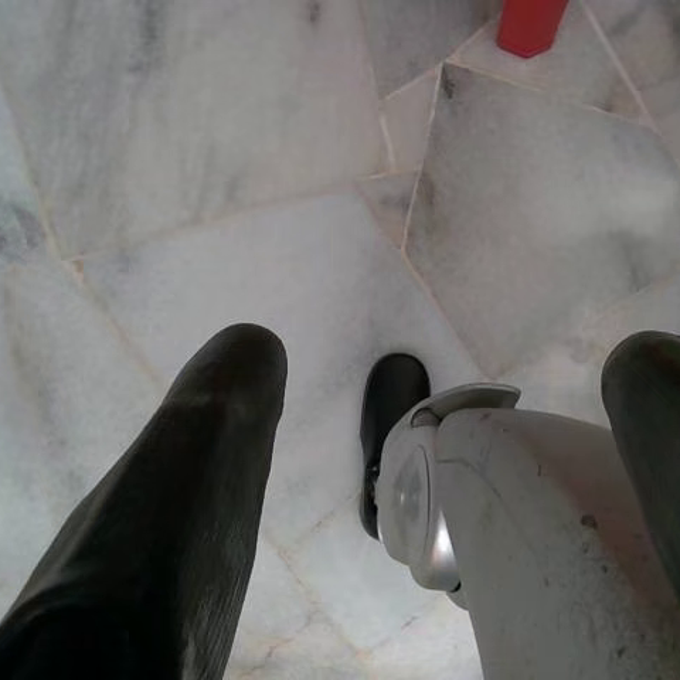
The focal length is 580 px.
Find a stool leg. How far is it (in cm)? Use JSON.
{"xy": [531, 21], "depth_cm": 56.3}
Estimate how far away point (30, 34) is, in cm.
59.3
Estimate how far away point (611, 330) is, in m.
0.642
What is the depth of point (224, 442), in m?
0.070
